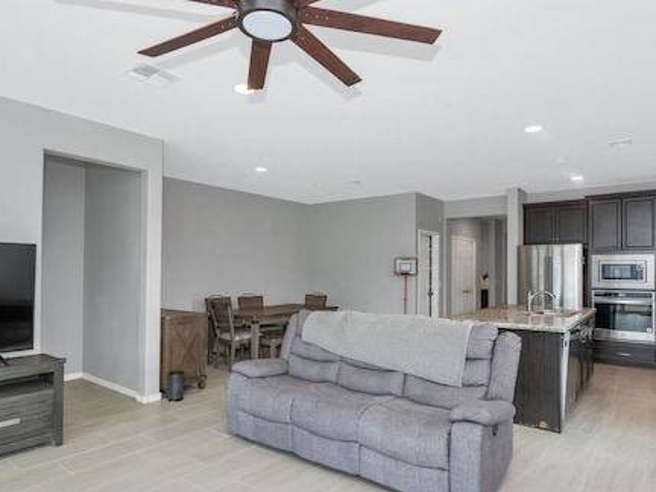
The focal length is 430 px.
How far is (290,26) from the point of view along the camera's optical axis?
178cm

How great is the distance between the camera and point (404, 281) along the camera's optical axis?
712 cm

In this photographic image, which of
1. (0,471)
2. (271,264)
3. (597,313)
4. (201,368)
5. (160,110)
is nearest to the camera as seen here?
(0,471)

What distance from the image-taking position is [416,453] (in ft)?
8.01

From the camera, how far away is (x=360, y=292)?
7.69 m

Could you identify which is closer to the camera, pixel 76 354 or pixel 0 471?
pixel 0 471

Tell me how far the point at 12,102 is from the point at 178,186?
2.79m

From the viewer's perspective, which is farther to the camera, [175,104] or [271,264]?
[271,264]

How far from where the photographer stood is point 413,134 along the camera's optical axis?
4.27m

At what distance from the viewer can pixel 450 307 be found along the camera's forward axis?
8000mm

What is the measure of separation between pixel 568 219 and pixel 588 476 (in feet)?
15.3

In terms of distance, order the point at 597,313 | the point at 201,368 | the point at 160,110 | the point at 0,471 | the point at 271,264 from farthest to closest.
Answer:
the point at 271,264, the point at 597,313, the point at 201,368, the point at 160,110, the point at 0,471

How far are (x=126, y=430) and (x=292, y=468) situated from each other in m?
1.62

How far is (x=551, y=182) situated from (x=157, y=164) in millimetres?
5390

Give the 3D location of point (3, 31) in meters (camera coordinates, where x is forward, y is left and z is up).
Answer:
(2.58, 1.84, 1.21)

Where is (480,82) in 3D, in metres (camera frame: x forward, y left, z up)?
(3.07, -1.08, 1.14)

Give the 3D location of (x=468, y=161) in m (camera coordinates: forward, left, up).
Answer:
(5.23, -1.70, 1.01)

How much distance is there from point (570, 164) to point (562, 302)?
6.53 ft

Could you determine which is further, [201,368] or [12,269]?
[201,368]

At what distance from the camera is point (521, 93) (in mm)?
3232

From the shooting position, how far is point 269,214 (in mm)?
7708

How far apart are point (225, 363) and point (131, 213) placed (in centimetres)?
267

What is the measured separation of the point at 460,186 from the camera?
22.0ft
